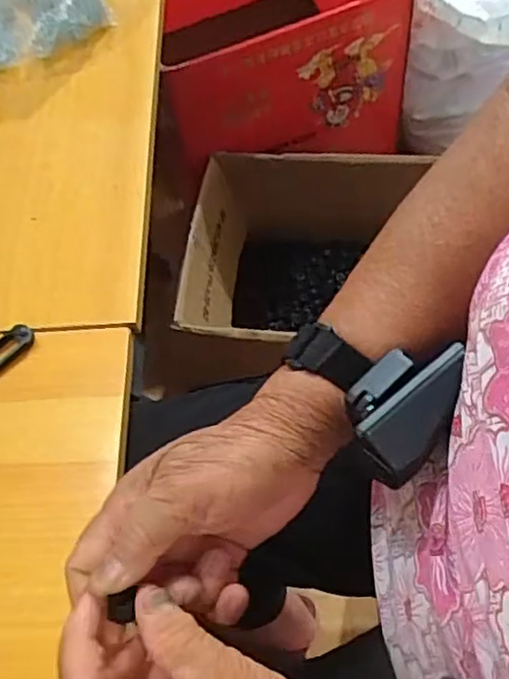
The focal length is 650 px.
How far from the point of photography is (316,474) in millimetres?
319

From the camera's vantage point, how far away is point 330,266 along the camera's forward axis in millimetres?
1067

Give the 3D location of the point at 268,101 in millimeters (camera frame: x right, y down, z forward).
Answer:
(21, -316, 922)

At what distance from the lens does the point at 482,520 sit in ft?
0.845

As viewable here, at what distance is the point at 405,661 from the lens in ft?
1.036

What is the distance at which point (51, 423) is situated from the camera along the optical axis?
44.4 centimetres

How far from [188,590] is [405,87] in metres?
0.933

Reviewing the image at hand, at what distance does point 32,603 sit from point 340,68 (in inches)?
31.51

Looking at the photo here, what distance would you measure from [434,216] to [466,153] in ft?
0.115

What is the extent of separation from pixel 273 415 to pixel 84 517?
17.4 cm

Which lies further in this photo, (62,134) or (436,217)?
(62,134)

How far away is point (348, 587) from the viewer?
1.492ft

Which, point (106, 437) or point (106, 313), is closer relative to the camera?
point (106, 437)

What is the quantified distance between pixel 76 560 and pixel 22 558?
0.399ft

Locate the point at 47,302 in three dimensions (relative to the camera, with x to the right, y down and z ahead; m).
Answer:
(-0.152, -0.024, 0.495)

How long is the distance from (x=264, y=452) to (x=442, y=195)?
0.148m

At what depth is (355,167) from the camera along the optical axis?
3.220 feet

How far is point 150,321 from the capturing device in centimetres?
105.8

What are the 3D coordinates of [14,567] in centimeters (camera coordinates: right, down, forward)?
(-14.8, 14.2, 39.6)

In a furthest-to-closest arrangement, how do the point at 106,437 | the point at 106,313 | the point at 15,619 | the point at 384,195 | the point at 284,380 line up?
1. the point at 384,195
2. the point at 106,313
3. the point at 106,437
4. the point at 15,619
5. the point at 284,380

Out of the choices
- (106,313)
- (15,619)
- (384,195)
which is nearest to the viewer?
(15,619)

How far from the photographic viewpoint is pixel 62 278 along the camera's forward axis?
1.666 ft
